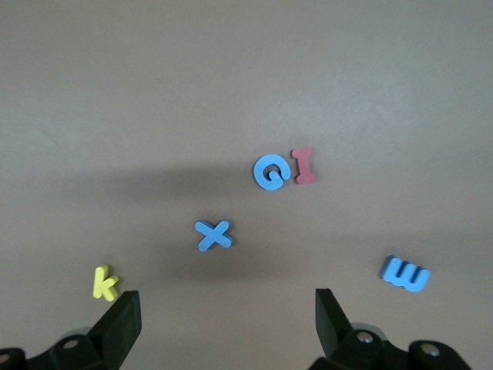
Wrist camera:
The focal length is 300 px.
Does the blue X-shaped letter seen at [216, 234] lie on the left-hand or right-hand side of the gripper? left
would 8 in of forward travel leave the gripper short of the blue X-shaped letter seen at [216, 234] nope
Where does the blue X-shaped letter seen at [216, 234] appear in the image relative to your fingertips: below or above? above
